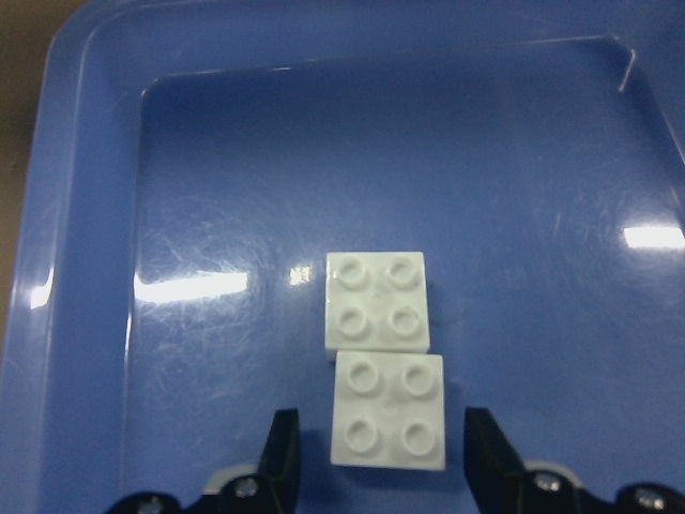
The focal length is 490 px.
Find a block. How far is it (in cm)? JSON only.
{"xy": [389, 401], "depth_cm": 14.8}
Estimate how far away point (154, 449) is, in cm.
16.0
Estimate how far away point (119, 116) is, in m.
0.200
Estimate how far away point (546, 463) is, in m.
0.154
